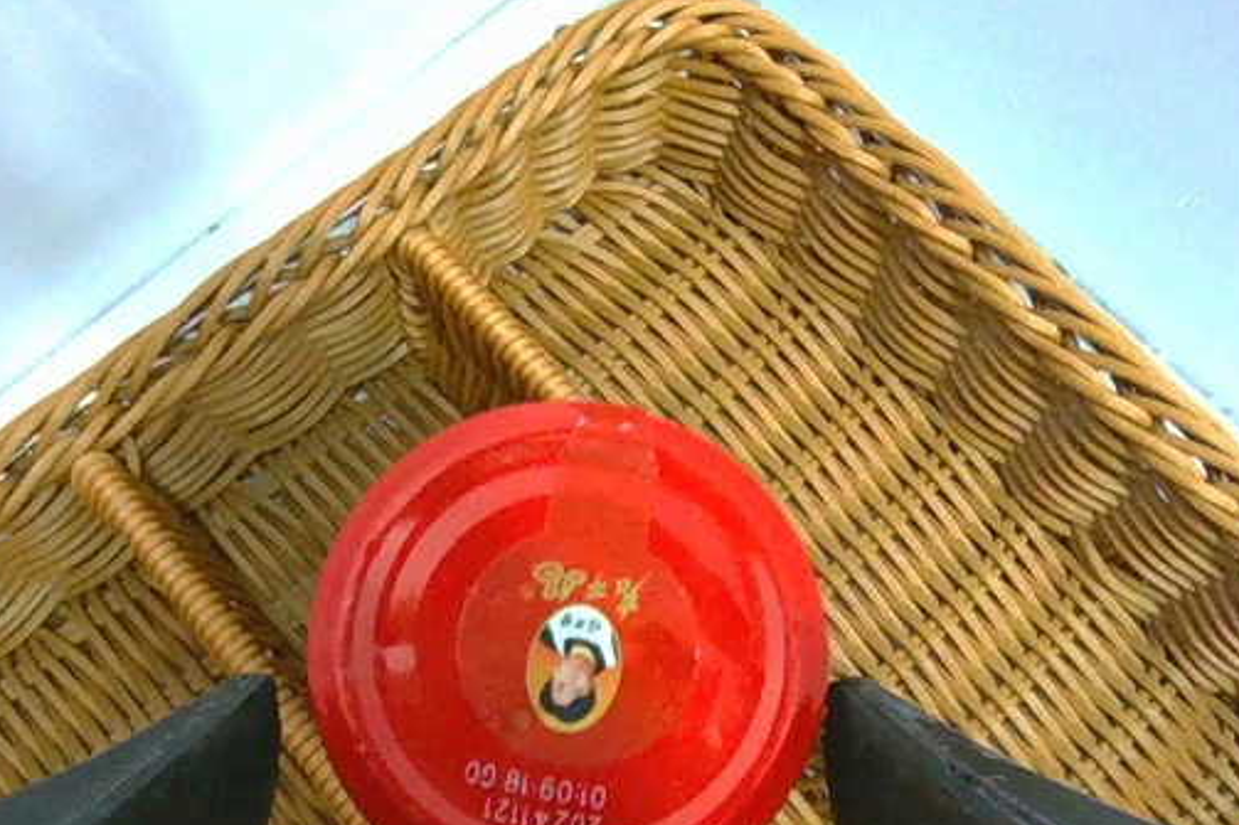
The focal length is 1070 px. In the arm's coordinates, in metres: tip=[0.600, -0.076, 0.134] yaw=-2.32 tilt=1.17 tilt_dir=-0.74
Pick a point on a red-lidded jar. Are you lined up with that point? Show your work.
Red-lidded jar: pixel (567, 656)
Where the gripper would land, going straight down: (547, 698)
Offset right in the picture ≈ 0.004 m
Offset up in the picture ≈ 0.001 m
Picture right, in the arm's axes = (cos(yaw), sin(yaw)) = (cos(-2.32), sin(-2.32)) = (-0.681, -0.732)
Picture up, in the arm's axes = (-sin(yaw), cos(yaw)) = (0.732, -0.681)
Move = offset right × picture right + offset up × picture up = 0.004 × (-0.681, -0.732) + 0.001 × (0.732, -0.681) = (-0.002, -0.004) m
Target = tip + move = (0.600, -0.076) + (-0.002, -0.004) = (0.598, -0.080) m
Length of the move = √((-0.002)² + (-0.004)²) = 0.004 m
Lined up (within 0.02 m)? 0.004 < 0.02, so yes
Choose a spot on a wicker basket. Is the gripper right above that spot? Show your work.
Wicker basket: pixel (1006, 437)
Where the gripper would land, going straight down: (547, 698)
Offset right in the picture ≈ 0.113 m
Offset up in the picture ≈ 0.084 m
Picture right, in the arm's axes = (cos(yaw), sin(yaw)) = (cos(-2.32), sin(-2.32)) = (-0.681, -0.732)
Picture up, in the arm's axes = (-sin(yaw), cos(yaw)) = (0.732, -0.681)
Move = offset right × picture right + offset up × picture up = 0.113 × (-0.681, -0.732) + 0.084 × (0.732, -0.681) = (-0.015, -0.140) m
Target = tip + move = (0.600, -0.076) + (-0.015, -0.140) = (0.585, -0.216) m
Length of the move = √((-0.015)² + (-0.140)²) = 0.141 m
Lined up (within 0.02 m)? 0.141 ≥ 0.02, so no
